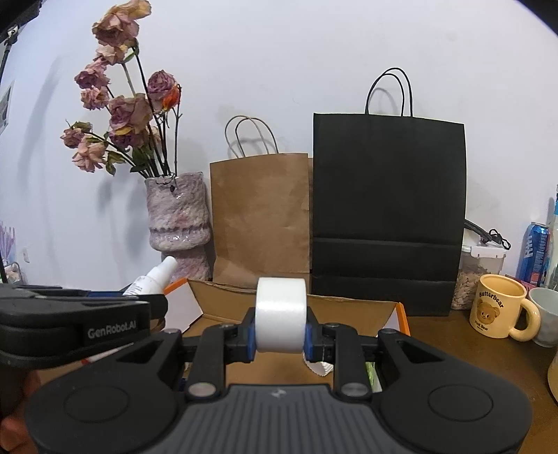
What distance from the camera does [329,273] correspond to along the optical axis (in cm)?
41.7

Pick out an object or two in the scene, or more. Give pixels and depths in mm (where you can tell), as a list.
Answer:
- box (349, 309): 328 mm
- blue can (534, 253)
- bottle (153, 276): 195 mm
- yellow bear mug (499, 306): 281 mm
- white tape roll (281, 313): 116 mm

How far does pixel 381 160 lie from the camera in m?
0.353

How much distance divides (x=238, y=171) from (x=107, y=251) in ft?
1.782

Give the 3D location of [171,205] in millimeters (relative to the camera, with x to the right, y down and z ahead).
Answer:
(-202, -88, 449)

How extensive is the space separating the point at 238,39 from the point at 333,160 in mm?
383

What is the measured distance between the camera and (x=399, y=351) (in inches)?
2.88

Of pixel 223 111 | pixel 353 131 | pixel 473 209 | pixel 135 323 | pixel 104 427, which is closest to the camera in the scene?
pixel 104 427

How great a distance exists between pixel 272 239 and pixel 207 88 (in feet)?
1.226

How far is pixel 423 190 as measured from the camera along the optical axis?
0.344 m

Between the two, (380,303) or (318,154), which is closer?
(380,303)

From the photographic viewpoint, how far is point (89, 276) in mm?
763

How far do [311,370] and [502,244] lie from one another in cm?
40.1

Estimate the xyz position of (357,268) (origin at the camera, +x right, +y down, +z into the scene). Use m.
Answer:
(0.125, 0.026, 0.403)

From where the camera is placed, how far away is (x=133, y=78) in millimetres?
507

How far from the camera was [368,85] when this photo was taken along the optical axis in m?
0.406

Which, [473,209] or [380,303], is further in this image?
[473,209]

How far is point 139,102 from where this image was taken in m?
0.327
